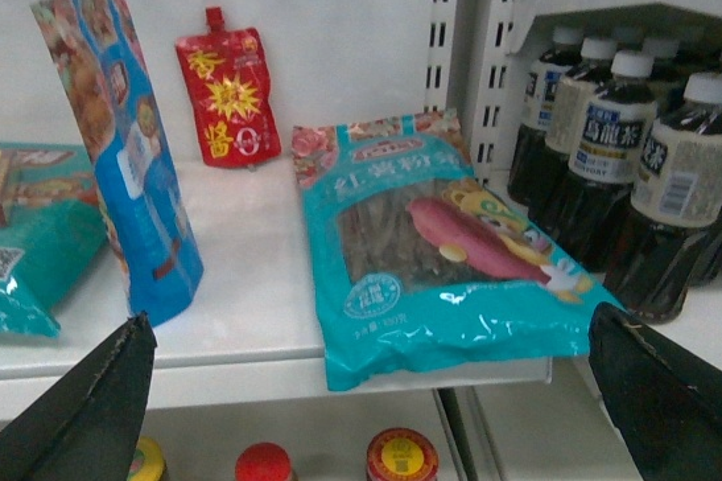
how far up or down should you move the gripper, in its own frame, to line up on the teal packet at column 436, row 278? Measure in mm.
It's 147 mm down in the gripper's frame.
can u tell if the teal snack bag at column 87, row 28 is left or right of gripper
The teal snack bag at column 87, row 28? left.
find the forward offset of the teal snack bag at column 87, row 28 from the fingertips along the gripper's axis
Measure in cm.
About 24.6 cm.
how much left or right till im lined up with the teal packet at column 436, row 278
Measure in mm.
72 mm right.
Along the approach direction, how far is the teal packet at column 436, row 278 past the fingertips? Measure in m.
Looks like 0.214 m.
